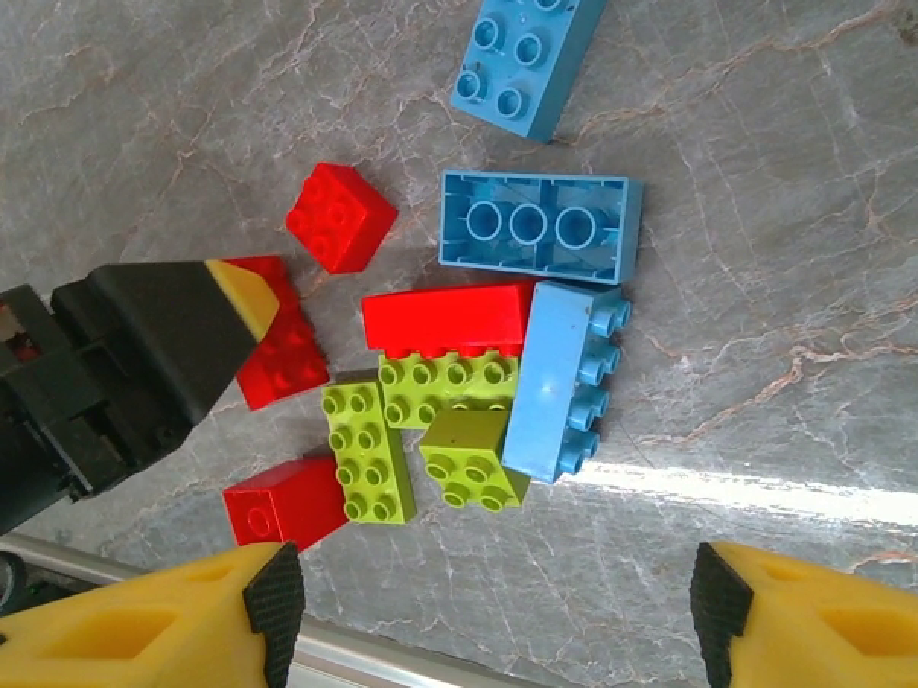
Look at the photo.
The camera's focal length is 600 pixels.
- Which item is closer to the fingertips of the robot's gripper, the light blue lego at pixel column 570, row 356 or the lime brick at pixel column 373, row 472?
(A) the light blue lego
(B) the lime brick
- A
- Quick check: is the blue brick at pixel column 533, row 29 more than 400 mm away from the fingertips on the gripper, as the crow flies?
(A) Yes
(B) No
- B
